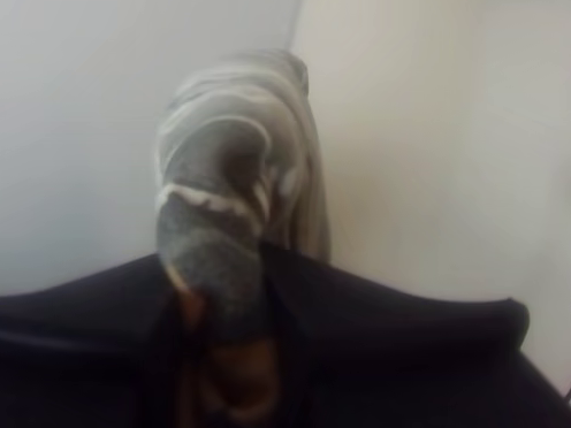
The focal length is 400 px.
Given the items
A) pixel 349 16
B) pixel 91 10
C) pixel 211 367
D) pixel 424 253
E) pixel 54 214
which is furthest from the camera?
pixel 424 253

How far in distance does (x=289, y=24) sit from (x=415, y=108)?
453mm

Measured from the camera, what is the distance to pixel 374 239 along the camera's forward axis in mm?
1028

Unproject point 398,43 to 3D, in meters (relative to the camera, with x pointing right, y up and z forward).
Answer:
(0.292, 0.407, 0.884)

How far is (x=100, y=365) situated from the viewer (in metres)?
0.039

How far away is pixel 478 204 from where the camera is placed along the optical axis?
0.951m

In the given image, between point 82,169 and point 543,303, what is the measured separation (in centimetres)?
105.4

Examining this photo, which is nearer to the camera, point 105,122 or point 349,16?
point 105,122

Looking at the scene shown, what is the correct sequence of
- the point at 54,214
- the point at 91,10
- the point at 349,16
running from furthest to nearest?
the point at 349,16
the point at 54,214
the point at 91,10

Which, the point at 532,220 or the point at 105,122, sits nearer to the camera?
the point at 105,122

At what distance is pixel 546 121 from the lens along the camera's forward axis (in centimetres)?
84.4

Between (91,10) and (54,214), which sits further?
(54,214)

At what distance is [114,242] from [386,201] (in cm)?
67.4

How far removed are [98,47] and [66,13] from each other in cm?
6.9

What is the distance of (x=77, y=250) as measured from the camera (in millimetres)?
552

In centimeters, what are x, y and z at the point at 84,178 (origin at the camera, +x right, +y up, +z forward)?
(-28.9, 4.4, 52.0)

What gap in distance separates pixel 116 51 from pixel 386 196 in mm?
736

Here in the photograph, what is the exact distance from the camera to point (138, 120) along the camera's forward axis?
0.545 metres

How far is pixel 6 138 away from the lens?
41.8 cm

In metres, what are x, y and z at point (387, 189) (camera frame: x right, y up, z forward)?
(0.261, 0.057, 0.989)

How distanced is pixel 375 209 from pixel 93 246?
0.673m

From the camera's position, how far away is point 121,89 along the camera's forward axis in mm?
507

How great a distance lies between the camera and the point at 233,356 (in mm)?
76
